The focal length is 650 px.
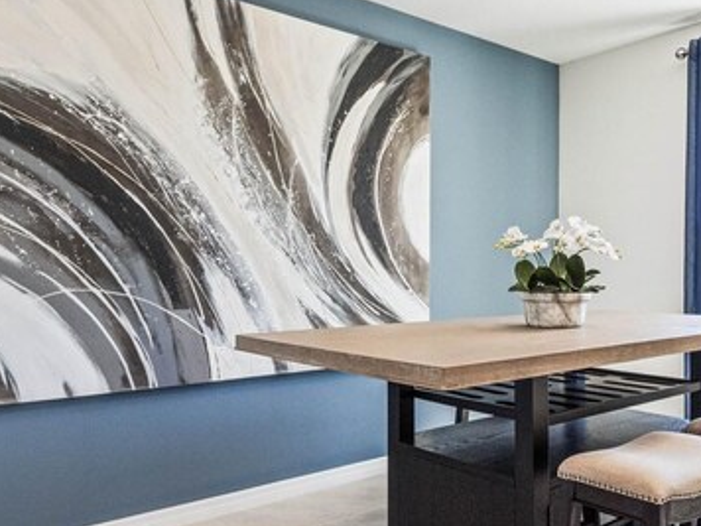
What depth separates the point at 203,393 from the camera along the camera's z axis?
9.98 ft

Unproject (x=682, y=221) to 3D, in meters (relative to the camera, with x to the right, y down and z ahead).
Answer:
(2.00, -0.25, 3.69)

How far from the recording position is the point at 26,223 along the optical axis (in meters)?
2.61

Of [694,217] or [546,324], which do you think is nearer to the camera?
[546,324]

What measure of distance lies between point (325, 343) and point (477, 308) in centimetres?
250

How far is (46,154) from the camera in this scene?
265 cm

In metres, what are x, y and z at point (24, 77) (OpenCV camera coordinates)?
(-1.15, -0.67, 2.62)

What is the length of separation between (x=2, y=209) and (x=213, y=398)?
1.12 metres

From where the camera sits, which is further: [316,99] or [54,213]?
[316,99]

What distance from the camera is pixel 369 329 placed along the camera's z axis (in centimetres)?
217

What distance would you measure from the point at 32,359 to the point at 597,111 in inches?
139

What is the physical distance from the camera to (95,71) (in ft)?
9.02

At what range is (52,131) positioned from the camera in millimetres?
2667

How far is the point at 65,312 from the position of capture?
268 centimetres

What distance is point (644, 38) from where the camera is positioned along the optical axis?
3.90 meters

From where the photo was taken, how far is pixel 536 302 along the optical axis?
212cm

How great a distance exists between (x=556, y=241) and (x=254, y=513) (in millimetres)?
1870

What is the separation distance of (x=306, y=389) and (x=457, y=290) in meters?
1.17

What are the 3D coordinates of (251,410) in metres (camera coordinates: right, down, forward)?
(-0.45, 0.69, 3.18)

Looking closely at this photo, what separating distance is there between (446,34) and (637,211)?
163 centimetres

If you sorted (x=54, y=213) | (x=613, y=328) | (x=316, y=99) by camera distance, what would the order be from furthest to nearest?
1. (x=316, y=99)
2. (x=54, y=213)
3. (x=613, y=328)

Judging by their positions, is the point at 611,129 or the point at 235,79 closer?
the point at 235,79

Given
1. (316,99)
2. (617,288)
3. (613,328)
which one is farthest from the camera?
(617,288)
